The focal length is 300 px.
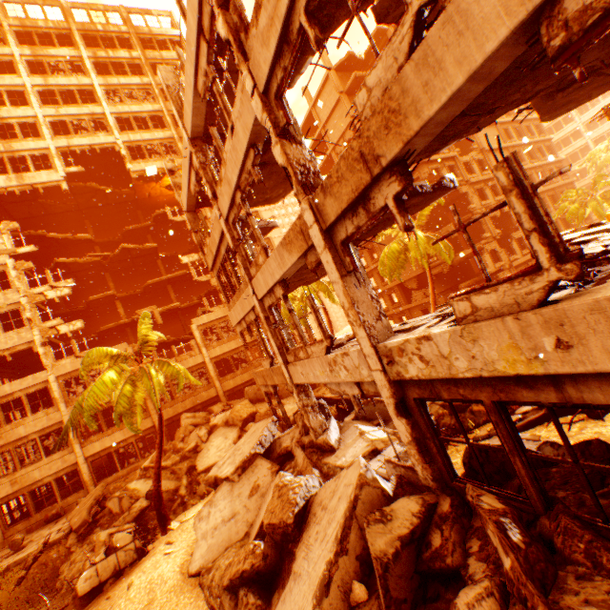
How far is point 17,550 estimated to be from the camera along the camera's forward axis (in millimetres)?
16484

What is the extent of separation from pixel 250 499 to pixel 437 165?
31.7 metres

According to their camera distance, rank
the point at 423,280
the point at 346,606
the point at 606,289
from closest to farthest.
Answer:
the point at 606,289
the point at 346,606
the point at 423,280

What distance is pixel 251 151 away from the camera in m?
7.37

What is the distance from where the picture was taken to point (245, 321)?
13000 mm

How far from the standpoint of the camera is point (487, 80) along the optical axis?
306 cm

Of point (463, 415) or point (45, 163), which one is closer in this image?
point (463, 415)

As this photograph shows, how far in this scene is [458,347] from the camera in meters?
4.02

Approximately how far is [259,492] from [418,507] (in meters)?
6.10

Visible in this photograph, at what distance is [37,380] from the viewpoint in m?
21.1

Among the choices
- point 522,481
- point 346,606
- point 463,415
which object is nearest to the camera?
point 522,481

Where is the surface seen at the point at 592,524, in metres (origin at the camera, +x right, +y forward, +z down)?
(3.29, 3.50, 2.52)

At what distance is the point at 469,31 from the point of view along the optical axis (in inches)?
109

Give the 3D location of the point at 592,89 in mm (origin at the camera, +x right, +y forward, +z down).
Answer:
(5020, 5328, -3771)

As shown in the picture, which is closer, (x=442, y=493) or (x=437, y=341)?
(x=437, y=341)

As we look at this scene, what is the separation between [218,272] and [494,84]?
40.9 feet

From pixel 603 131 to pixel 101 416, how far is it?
2934 inches

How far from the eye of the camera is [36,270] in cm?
3061

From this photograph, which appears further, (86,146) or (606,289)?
(86,146)

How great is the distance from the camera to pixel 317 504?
638cm

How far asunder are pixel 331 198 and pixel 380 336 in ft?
8.63

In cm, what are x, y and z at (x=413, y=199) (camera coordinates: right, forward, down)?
(258, 729, -252)

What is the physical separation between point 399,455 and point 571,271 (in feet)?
21.0
